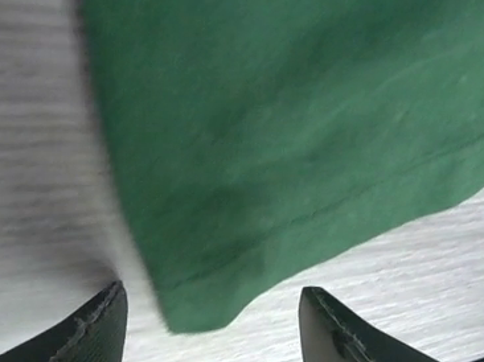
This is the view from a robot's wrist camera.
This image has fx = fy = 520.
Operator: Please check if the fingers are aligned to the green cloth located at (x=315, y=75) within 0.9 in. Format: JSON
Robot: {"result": false}
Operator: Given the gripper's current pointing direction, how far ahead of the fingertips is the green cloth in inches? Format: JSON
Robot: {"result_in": 1.4}
